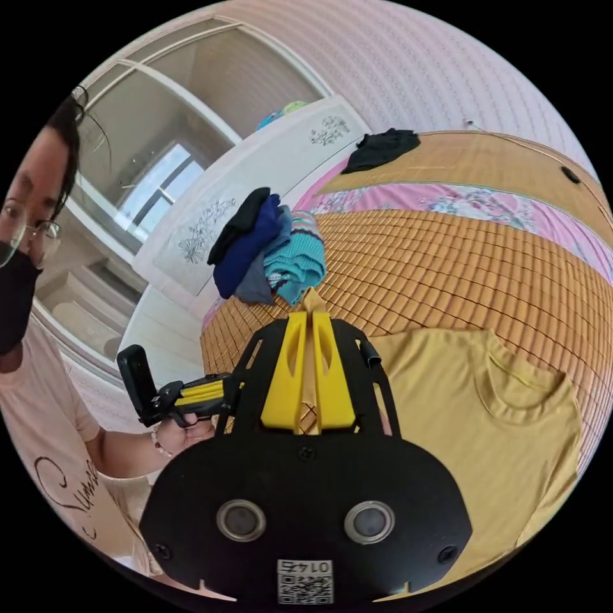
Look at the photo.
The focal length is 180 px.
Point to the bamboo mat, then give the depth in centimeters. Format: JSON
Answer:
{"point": [447, 268], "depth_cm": 32.1}
